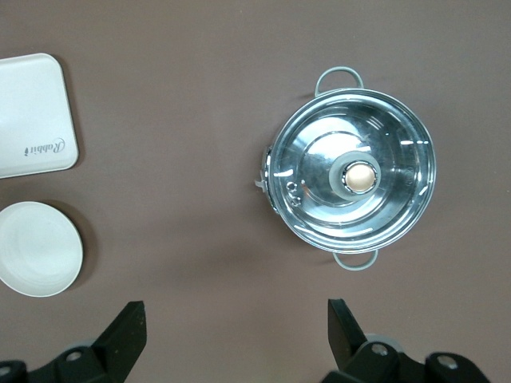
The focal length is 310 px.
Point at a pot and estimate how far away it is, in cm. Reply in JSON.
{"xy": [348, 171], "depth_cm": 40.2}
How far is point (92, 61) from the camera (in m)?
0.583
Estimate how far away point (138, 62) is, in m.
0.578
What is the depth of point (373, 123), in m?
0.503
